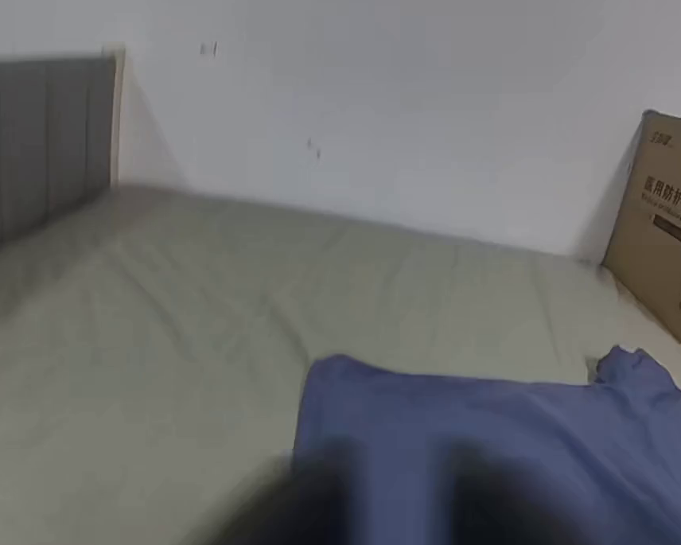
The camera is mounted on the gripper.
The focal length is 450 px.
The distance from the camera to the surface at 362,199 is 1.241 meters.
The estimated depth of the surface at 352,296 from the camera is 0.814 meters.
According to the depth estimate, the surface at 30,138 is 0.797 meters from the camera.
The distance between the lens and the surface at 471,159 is 1.171 meters.
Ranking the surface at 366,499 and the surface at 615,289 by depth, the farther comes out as the surface at 615,289.
